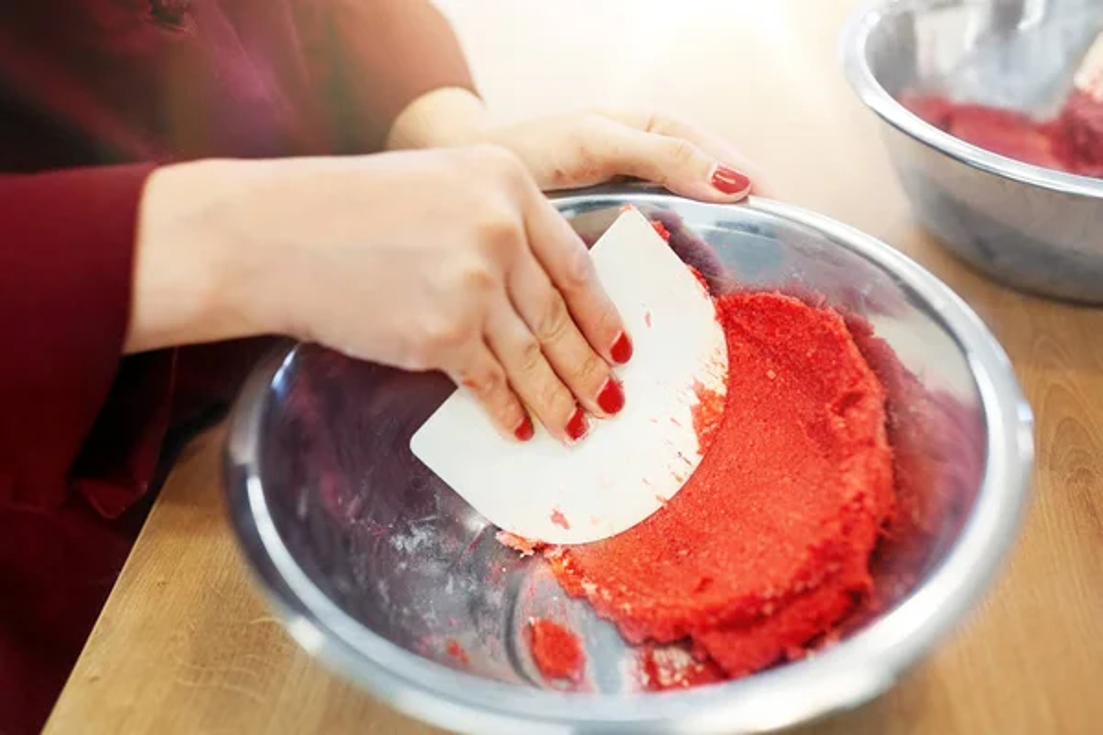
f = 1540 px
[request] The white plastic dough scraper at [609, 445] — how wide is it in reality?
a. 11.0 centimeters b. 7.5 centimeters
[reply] a.
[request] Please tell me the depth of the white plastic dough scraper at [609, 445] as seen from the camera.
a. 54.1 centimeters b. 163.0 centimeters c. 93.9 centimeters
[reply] a.
